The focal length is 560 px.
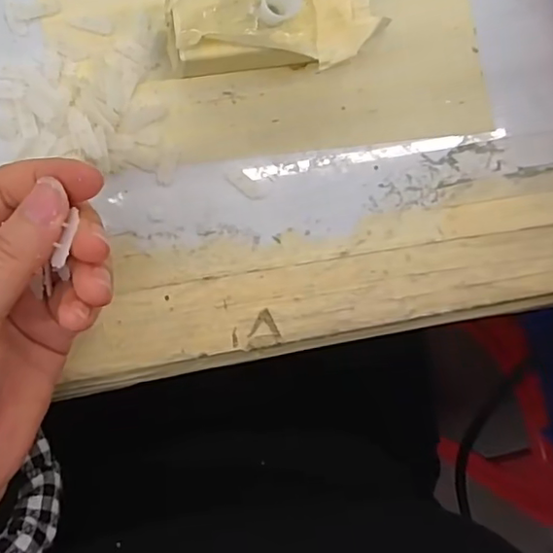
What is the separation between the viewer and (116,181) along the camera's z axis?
9.22 inches

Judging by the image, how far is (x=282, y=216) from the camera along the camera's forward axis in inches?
10.04

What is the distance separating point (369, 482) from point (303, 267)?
25.7 centimetres

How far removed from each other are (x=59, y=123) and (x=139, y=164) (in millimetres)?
39

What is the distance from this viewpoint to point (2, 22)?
0.213 meters

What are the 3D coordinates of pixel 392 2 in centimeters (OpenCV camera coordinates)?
(5.3, -12.7, 25.2)

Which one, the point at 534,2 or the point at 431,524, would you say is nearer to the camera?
the point at 534,2

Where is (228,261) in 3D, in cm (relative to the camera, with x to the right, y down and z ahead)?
(-2.2, -0.8, 25.3)

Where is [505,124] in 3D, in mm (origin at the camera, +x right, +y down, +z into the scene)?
(104, -73, 272)

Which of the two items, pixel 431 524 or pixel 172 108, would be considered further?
pixel 431 524

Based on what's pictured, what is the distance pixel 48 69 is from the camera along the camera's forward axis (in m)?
0.218

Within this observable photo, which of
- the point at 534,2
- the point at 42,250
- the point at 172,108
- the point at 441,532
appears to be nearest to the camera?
the point at 42,250

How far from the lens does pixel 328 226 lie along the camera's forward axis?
10.28 inches

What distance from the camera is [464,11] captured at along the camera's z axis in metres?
0.260

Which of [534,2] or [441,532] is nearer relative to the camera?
[534,2]

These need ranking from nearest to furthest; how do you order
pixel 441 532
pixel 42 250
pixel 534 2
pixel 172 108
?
1. pixel 42 250
2. pixel 172 108
3. pixel 534 2
4. pixel 441 532

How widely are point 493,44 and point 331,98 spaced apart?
0.080 metres

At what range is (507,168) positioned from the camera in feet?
0.899

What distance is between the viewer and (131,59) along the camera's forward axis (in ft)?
0.745

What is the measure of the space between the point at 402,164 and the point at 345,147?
0.090 ft

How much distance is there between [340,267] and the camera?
26.5cm

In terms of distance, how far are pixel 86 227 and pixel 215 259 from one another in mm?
84

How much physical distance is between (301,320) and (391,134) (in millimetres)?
93
